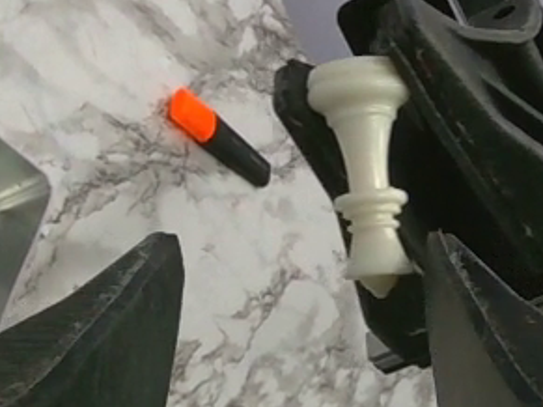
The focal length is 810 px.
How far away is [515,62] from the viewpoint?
200 millimetres

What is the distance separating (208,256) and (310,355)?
12.8 cm

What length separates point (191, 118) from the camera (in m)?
0.566

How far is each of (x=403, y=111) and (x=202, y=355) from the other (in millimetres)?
395

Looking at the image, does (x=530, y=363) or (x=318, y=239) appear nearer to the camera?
(x=530, y=363)

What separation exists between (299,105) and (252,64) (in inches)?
21.45

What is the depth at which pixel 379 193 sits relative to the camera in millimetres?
142

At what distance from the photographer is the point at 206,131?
0.574m

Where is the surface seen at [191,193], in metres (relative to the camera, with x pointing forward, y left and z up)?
(0.563, 0.054, 0.008)

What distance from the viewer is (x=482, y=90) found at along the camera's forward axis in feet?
0.521

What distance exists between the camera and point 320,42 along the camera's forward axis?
2.573 ft

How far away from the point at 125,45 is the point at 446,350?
47.3 centimetres

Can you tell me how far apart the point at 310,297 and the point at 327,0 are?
297 mm

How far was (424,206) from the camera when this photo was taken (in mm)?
175

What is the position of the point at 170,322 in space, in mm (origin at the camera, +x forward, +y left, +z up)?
(138, 16, -19)

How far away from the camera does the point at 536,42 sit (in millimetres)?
225

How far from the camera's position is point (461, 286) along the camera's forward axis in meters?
0.111

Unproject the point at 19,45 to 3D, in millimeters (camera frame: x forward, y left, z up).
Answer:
(474, 144, 91)

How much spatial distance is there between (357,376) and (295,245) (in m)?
0.121
